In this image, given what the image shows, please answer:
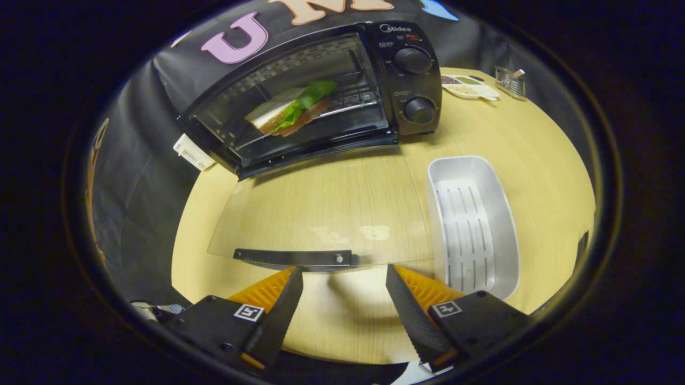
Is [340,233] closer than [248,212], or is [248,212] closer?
[340,233]

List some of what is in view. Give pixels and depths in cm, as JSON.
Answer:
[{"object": "toaster oven", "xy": [321, 91], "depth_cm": 18.6}, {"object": "sandwich", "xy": [291, 109], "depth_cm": 17.1}, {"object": "door handle", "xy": [295, 258], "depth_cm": 14.9}]

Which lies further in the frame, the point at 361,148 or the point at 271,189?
the point at 271,189

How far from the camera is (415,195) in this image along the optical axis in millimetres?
181

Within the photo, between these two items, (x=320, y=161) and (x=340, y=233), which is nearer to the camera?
(x=340, y=233)

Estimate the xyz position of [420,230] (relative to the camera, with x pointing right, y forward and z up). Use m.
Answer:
(0.073, 0.160, -0.035)

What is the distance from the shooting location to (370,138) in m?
0.213

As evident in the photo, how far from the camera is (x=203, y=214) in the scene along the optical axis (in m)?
0.296

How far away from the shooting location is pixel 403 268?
126 millimetres

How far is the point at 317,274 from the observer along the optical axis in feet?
0.539

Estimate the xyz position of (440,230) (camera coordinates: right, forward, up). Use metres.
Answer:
(0.069, 0.114, -0.026)

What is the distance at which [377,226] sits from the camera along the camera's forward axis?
0.175 meters

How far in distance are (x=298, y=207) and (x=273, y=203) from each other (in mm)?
46

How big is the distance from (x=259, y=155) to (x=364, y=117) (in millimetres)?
176

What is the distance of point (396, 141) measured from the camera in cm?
20.1

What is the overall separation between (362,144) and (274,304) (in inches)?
8.43

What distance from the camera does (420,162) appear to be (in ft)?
0.664

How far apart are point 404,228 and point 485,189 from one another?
0.320 feet
